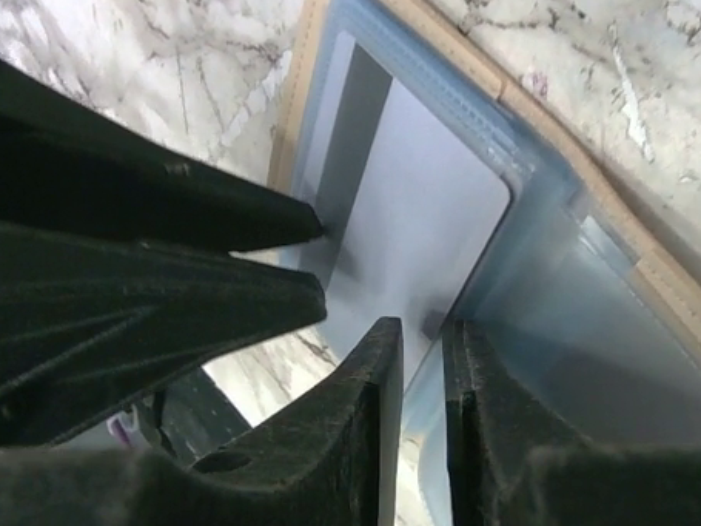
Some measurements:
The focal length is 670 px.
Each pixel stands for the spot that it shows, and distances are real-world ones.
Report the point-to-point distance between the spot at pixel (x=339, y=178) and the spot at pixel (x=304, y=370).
approx. 9.7 cm
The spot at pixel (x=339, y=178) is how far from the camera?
approx. 16.9 cm
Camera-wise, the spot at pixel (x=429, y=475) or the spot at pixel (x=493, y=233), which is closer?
the spot at pixel (x=493, y=233)
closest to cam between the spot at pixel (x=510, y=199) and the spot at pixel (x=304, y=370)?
the spot at pixel (x=510, y=199)
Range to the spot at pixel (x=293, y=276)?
approx. 15.7 cm
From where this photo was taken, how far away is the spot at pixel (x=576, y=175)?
approx. 11.6 cm
